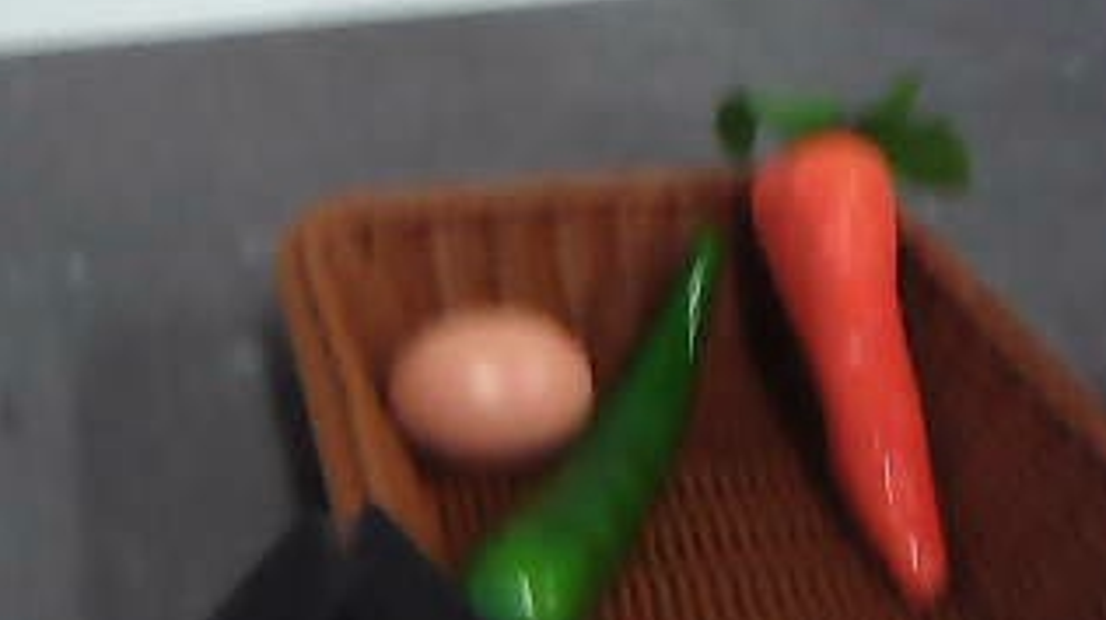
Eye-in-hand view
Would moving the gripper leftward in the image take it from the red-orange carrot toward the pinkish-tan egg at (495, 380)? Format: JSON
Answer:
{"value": "yes"}
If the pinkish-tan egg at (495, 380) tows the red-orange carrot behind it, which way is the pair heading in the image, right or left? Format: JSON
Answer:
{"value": "left"}
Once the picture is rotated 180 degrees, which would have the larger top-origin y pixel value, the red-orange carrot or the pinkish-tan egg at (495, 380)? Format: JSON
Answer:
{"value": "the red-orange carrot"}
